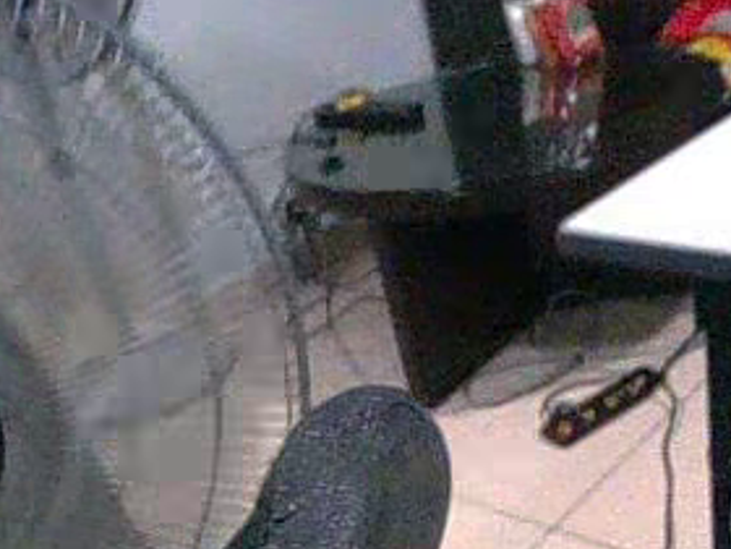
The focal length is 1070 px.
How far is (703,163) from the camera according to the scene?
602mm

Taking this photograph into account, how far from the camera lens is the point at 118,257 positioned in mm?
490

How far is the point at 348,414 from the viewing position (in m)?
0.091

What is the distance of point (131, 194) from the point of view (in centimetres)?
49.0

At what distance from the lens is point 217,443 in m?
0.519

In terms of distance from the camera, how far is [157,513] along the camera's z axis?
19.77 inches

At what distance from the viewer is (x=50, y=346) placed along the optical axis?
1.554 ft

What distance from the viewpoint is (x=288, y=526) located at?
0.243 ft

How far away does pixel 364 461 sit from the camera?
8.2 cm
